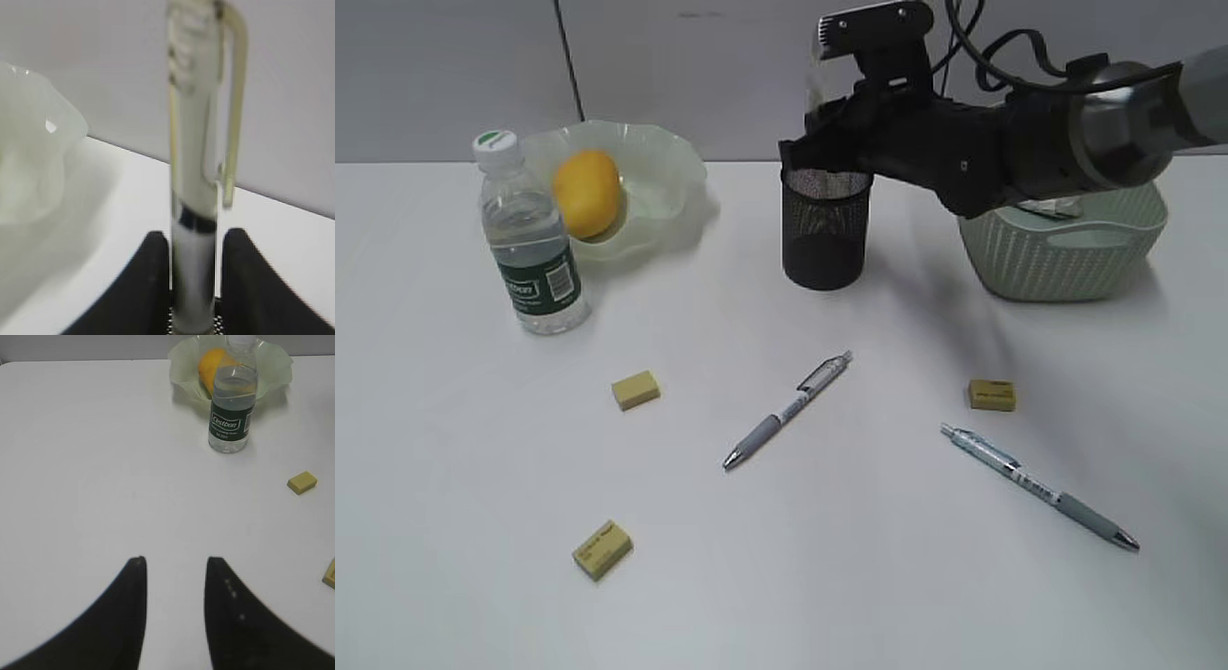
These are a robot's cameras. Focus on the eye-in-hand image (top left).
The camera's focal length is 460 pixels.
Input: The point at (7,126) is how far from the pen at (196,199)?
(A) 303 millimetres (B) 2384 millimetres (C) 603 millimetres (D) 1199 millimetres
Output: A
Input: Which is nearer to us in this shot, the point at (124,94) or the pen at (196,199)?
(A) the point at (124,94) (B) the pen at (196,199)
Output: B
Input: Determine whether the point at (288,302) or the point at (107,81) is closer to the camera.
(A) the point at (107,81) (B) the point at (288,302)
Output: B
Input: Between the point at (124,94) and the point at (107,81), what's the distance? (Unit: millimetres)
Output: 15 millimetres.
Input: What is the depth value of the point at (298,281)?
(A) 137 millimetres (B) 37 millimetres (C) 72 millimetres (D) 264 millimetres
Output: D
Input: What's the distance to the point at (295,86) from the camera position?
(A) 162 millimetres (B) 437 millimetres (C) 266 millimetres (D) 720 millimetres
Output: C
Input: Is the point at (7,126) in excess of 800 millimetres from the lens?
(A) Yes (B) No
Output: B
